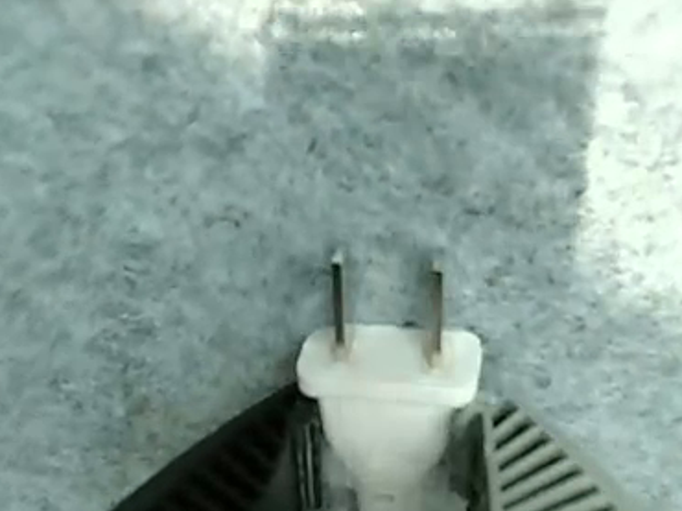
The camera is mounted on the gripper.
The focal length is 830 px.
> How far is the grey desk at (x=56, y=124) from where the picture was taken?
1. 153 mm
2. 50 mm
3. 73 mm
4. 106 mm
4. 106 mm
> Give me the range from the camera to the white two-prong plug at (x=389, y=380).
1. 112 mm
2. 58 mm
1. 112 mm
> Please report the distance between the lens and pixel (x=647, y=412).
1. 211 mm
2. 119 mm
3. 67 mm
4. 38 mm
2. 119 mm
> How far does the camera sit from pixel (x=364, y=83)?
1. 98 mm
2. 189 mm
1. 98 mm
